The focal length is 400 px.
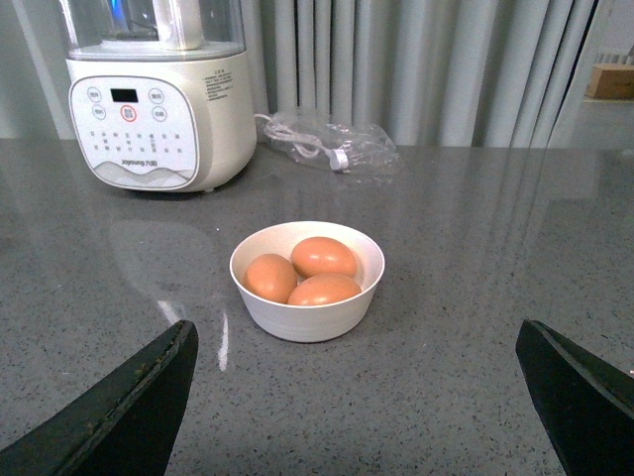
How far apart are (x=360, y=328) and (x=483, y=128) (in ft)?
1.876

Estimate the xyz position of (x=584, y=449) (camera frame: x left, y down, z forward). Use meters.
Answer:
(-0.054, 0.042, 0.079)

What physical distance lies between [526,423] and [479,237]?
23.0cm

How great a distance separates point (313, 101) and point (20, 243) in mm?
481

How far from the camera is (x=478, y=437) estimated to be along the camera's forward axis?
0.733ft

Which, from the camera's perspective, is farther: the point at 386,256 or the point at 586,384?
the point at 386,256

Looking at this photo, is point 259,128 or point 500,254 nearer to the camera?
point 500,254

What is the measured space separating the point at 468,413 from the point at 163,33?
47.6cm

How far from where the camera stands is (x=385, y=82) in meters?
0.691

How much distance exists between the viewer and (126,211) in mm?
478

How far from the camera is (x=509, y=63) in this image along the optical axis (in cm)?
64.4

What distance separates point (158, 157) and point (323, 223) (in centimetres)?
23.5

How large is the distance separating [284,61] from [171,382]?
0.657 meters

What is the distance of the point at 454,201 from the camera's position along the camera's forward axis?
509 mm

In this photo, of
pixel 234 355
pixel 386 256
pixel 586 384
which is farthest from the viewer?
pixel 386 256

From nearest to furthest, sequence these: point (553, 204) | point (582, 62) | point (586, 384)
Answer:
point (586, 384)
point (553, 204)
point (582, 62)

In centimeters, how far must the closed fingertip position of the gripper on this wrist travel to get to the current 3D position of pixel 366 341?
19.7

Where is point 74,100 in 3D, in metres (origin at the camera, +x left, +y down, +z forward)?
(0.272, -0.159, 0.437)

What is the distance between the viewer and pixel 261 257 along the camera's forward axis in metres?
0.313

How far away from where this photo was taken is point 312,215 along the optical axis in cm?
47.0

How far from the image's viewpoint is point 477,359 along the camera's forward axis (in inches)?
10.79

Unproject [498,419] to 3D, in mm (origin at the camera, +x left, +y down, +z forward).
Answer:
(-108, 105, 233)

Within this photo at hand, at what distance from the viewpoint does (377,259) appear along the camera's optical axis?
0.309 m

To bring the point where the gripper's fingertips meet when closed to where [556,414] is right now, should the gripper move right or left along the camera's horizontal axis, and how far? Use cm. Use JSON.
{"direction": "right", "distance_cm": 4.5}

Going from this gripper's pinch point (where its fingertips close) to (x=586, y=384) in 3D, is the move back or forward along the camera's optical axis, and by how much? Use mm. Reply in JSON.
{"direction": "back", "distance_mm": 24}

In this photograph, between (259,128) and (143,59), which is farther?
(259,128)

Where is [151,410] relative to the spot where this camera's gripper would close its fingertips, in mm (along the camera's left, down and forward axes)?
(41, 11, -22)
